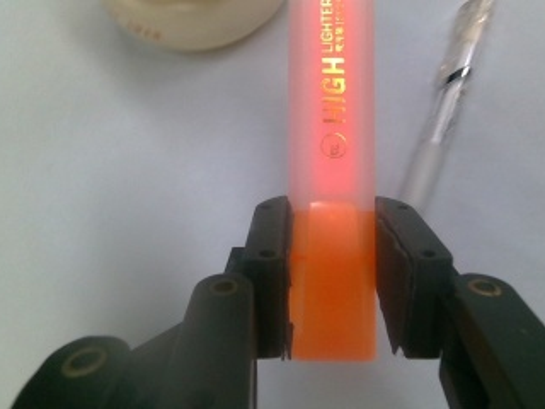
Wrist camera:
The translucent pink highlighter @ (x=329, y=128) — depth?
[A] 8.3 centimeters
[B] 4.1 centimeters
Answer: [A] 8.3 centimeters
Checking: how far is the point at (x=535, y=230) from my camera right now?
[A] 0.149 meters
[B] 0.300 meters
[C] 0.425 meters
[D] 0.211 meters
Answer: [A] 0.149 meters
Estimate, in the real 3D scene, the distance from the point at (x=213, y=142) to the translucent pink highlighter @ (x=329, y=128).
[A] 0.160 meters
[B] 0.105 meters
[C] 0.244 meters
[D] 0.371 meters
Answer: [B] 0.105 meters
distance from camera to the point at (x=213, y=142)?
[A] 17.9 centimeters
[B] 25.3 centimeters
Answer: [A] 17.9 centimeters
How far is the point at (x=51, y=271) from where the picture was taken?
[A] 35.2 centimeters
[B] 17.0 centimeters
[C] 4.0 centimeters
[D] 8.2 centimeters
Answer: [B] 17.0 centimeters
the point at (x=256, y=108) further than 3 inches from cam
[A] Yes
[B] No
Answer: [A] Yes
